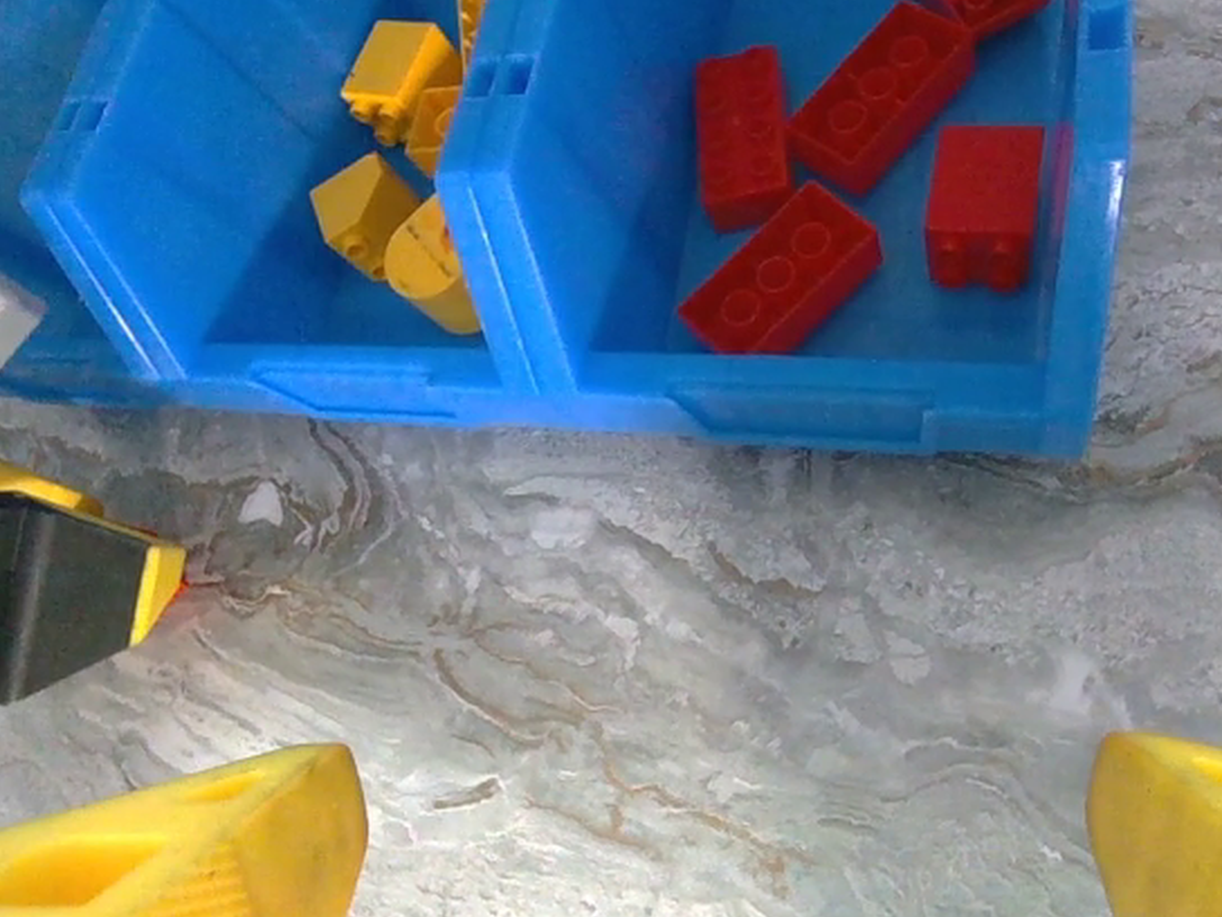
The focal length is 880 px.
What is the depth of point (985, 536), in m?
0.27
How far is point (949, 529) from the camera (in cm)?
26.9
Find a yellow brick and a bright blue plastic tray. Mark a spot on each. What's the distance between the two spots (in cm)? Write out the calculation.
Yellow brick: pixel (407, 57), depth ≈ 35.9 cm
Bright blue plastic tray: pixel (203, 122), depth ≈ 30.5 cm
Offset across the image ≈ 7.1 cm
Depth offset = 35.9 − 30.5 = 5.4 cm
Straight-line distance = √(offset across the image² + depth offset²) = √(7.1² + 5.4²) = 8.9 cm
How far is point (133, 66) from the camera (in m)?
0.28
